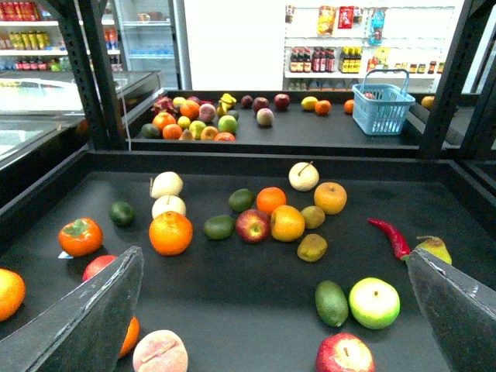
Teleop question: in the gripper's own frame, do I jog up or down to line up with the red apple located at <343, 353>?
It's down.
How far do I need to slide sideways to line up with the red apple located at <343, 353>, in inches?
5.0 in right, approximately.
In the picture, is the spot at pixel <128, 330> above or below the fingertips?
The spot at pixel <128, 330> appears below the fingertips in the picture.
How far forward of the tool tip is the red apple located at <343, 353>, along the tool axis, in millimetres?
186 mm along the approach axis.
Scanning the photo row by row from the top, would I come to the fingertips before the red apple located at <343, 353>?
Yes.
